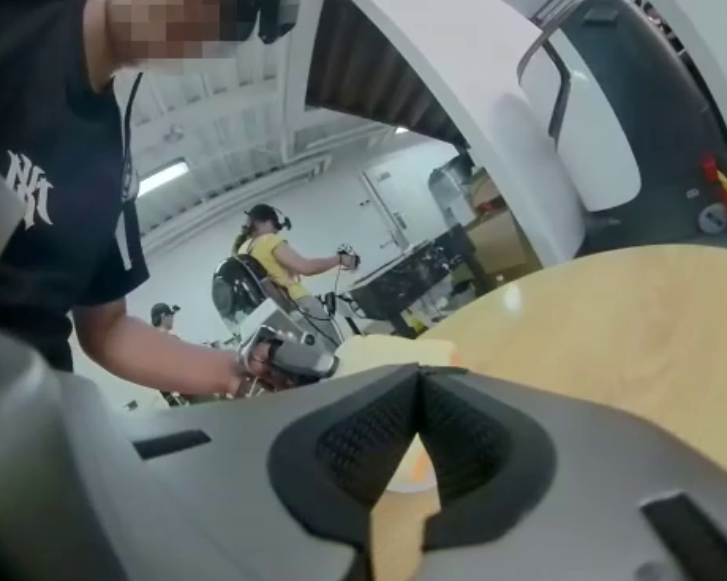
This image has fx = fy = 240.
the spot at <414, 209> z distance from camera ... 3.6 meters.
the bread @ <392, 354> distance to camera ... 0.2 meters.
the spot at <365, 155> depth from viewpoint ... 3.4 meters.
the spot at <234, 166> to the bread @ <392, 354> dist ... 3.3 meters.
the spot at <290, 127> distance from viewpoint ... 2.1 meters.
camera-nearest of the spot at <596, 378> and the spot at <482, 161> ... The spot at <596, 378>.
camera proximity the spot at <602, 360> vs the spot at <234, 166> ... The spot at <602, 360>.
